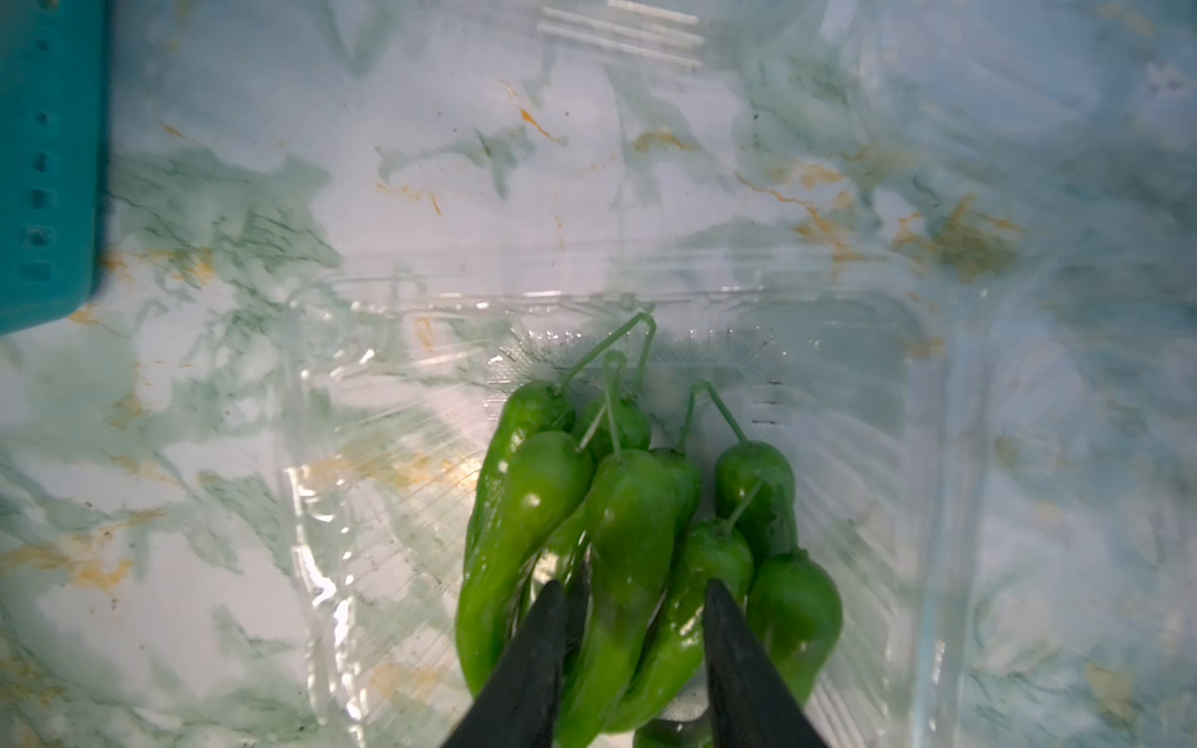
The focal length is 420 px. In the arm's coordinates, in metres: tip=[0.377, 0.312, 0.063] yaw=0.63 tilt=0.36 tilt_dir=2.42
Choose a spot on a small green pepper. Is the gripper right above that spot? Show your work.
Small green pepper: at (717, 556)
Going straight down, the gripper lands at: (622, 581)
Error right in the picture ≈ 0.025 m
Error up in the picture ≈ 0.003 m
Picture right, in the arm's axes = (cos(yaw), sin(yaw)) = (cos(0.63), sin(0.63)) = (0.808, 0.589)
Picture up, in the arm's axes = (-sin(yaw), cos(yaw)) = (-0.589, 0.808)
Move = error right * picture right + error up * picture up = 0.025 * (0.808, 0.589) + 0.003 * (-0.589, 0.808) = (0.018, 0.017) m
New position = tip + move = (0.377, 0.312) + (0.018, 0.017) = (0.395, 0.329) m
Distance to move = sqrt(0.018^2 + 0.017^2) = 0.025 m
Lined up (within 0.02 m)? 0.025 >= 0.02, so no
